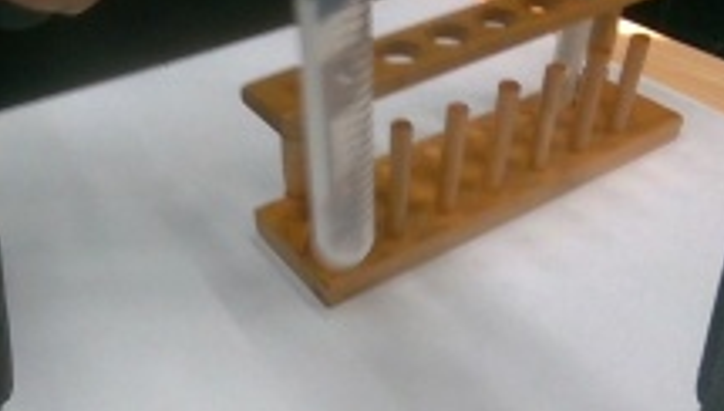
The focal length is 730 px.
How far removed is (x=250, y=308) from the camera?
0.328m

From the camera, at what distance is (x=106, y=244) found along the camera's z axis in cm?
36.2

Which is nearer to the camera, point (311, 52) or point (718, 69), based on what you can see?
point (311, 52)

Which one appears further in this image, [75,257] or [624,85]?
[624,85]

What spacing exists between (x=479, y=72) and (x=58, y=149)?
27.5 cm

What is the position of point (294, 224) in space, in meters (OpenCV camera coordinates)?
(-0.033, 0.009, 0.352)

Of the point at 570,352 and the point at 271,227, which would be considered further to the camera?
the point at 271,227

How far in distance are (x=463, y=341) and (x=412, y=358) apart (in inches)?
0.94

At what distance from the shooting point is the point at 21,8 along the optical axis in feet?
0.703

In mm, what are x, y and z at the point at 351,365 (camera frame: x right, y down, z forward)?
(-5, 66, 302)

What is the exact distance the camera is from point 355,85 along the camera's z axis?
0.547ft

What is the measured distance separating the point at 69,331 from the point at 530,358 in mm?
200

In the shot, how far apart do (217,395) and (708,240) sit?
0.797 ft

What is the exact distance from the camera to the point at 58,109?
18.38 inches

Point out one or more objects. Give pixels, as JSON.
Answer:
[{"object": "wooden tube rack", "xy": [466, 129]}, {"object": "clear test tube", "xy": [335, 55]}]

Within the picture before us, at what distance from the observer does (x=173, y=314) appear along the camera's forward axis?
323mm

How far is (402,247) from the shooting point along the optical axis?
34.0 centimetres

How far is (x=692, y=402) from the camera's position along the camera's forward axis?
0.960 ft
